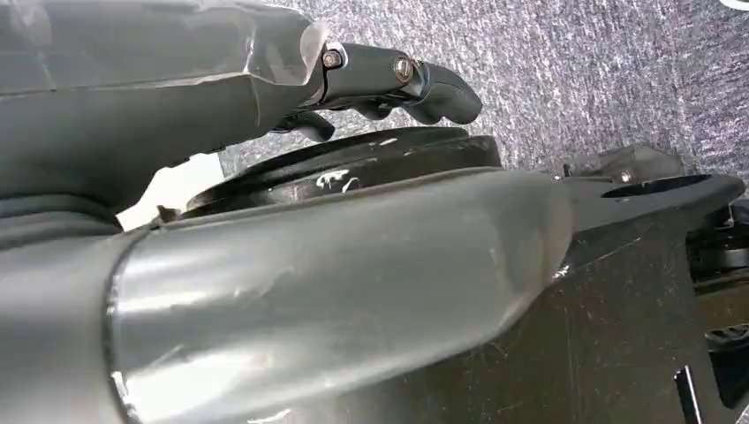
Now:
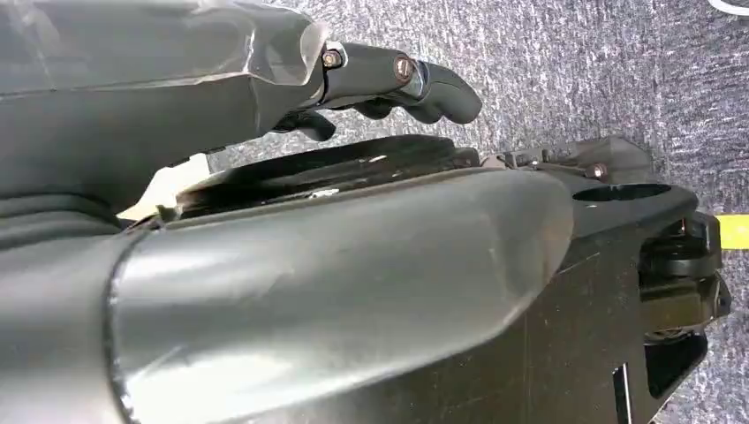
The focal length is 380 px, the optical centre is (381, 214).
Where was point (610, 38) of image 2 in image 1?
[621, 48]
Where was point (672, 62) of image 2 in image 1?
[690, 64]
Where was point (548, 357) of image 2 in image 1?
[597, 356]
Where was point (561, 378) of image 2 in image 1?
[614, 381]
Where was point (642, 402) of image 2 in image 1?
[714, 413]
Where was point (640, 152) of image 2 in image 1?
[669, 158]
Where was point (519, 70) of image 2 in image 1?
[531, 88]
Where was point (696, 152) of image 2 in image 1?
[730, 153]
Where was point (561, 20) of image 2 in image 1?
[568, 36]
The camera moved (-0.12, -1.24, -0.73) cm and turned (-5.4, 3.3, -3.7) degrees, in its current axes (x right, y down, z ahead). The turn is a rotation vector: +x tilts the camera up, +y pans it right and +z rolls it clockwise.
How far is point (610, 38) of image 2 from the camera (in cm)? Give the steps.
In image 1: (621, 48)
Lens distortion: small
With the camera's turn undone = (621, 48) rotated by (5.4, -3.3, 3.7) degrees = (612, 26)
Parallax in y = 26 - 38 = -12 px
Pixels from centre = 26 - 214 = -188 px
Depth = (focal length · move down - pixels from centre · move ahead) / parallax = (380 · (-1.24) - (-188) · (-0.73)) / (-12) = (-471.2 - 137.24) / (-12) = -608.44 / (-12) = 50.7 cm
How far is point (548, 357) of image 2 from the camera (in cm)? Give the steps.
In image 1: (597, 356)
Lens distortion: small
With the camera's turn undone = (597, 356) rotated by (5.4, -3.3, 3.7) degrees = (555, 325)
Parallax in y = 325 - 357 = -32 px
Pixels from centre = 325 - 214 = 111 px
Depth = (focal length · move down - pixels from centre · move ahead) / parallax = (380 · (-1.24) - 111 · (-0.73)) / (-32) = (-471.2 - (-81.03)) / (-32) = -390.17 / (-32) = 12.2 cm
